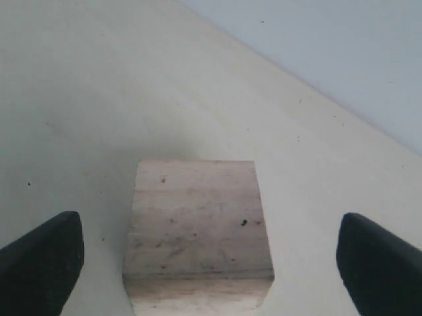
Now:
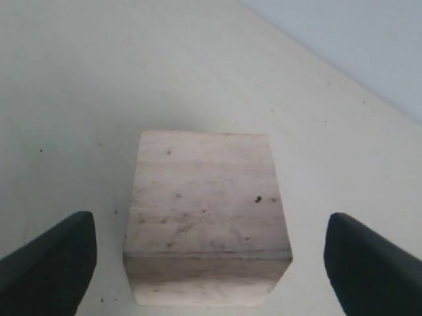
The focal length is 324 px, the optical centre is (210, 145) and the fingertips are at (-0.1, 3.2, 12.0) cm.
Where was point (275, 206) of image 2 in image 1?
[260, 228]
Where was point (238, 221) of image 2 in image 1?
[225, 243]
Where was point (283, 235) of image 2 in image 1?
[266, 255]
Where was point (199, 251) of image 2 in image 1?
[190, 272]
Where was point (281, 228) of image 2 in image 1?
[265, 249]
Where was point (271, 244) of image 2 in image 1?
[255, 264]
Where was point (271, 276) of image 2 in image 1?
[257, 292]
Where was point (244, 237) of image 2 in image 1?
[230, 259]
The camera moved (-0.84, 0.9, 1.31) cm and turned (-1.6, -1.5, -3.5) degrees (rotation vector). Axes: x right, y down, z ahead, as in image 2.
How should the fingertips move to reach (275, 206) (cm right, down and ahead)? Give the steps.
In image 1: (260, 228)
Lens distortion: small
Without the rotation = (260, 228) rotated by (1.6, 1.5, 3.5) degrees = (263, 222)
Disparity in y = 222 - 206 = 16 px
Pixels from centre = 222 - 145 = 77 px
Depth = (focal length · move down - pixels from centre · move ahead) / disparity = (324 · 0.9 - 77 · 1.31) / 16 = (291.6 - 100.87) / 16 = 190.73 / 16 = 11.9 cm
Right of the camera = (x - centre x) · depth / focal length = (275 - 210) · 11.9 / 324 = 2.4 cm
Down from the camera = (y - centre y) · depth / focal length = (206 - 145) · 11.9 / 324 = 2.2 cm
Offset = (right, down, depth) - fingertips = (2.4, 2.2, 11.9) - (-0.1, 3.2, 12.0) = (2.5, -1.0, -0.1) cm
Would closing now pinch that exact spot? maybe
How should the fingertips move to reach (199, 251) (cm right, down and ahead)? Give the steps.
In image 1: (190, 272)
Lens distortion: small
Without the rotation = (190, 272) rotated by (1.6, 1.5, 3.5) degrees = (191, 260)
Disparity in y = 260 - 251 = 9 px, too small to triangulate
Depth ≈ 11.5 cm
Right of the camera = (x - centre x) · depth / focal length = (199 - 210) · 11.5 / 324 = -0.4 cm
Down from the camera = (y - centre y) · depth / focal length = (251 - 145) · 11.5 / 324 = 3.8 cm
Offset = (right, down, depth) - fingertips = (-0.4, 3.8, 11.5) - (-0.1, 3.2, 12.0) = (-0.3, 0.6, -0.5) cm
Would closing now pinch that exact spot? yes
